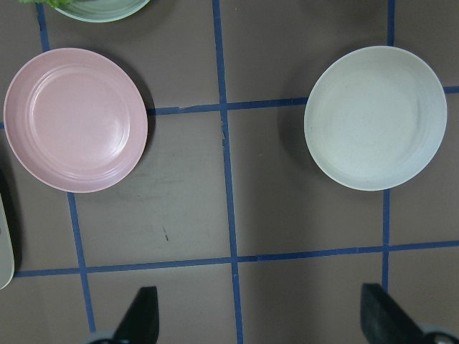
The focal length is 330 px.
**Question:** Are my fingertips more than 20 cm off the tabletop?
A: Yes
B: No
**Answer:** A

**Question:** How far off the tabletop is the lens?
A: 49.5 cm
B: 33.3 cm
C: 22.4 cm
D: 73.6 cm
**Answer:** A

